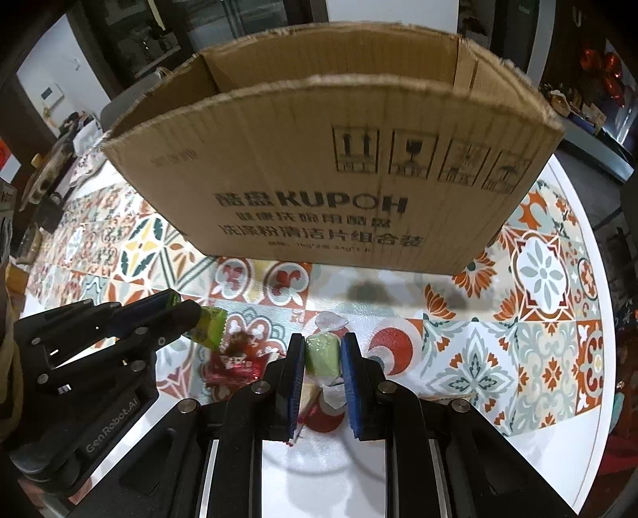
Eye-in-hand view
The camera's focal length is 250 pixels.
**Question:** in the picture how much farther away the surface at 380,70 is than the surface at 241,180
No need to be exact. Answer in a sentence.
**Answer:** From the camera, the surface at 380,70 is more distant than the surface at 241,180 by 40 millimeters.

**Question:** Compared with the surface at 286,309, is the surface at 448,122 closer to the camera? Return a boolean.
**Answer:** True

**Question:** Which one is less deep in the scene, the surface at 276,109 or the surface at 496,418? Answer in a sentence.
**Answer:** For the surface at 276,109 versus the surface at 496,418, closer to the camera is the surface at 276,109.

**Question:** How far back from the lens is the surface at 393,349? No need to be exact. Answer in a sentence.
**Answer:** The camera is separated from the surface at 393,349 by 169 millimeters.

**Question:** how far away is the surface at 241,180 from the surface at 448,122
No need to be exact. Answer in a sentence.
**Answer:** A string stretched from the surface at 448,122 to the surface at 241,180 would measure 94 millimeters.

